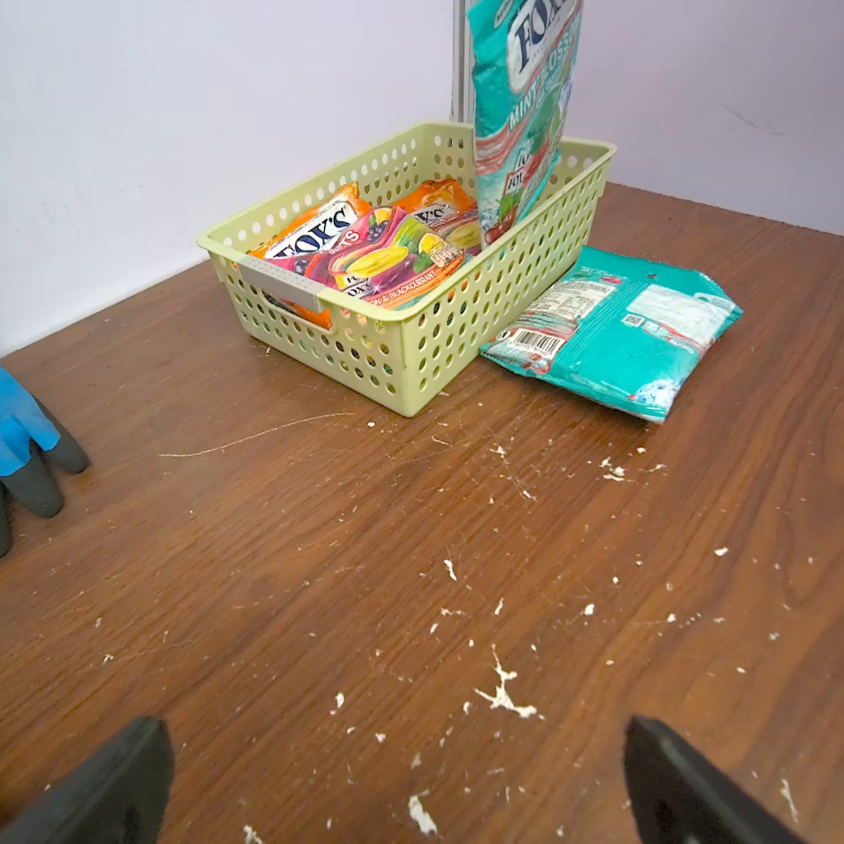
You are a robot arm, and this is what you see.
What's the lateral misalignment of the orange packet located at x=311, y=235 relative to the jaws in m?
Left: 0.067 metres
Which direction, left or right, aligns the end effector with the teal glossy candy packet located at x=616, y=332?
Right
Tell me the distance from the camera to the orange packet located at x=311, y=235. [m]
0.409 metres
from the fingertips, is the basket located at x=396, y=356 under 0.44 metres away
Write 1 for yes and 0 for no.
1
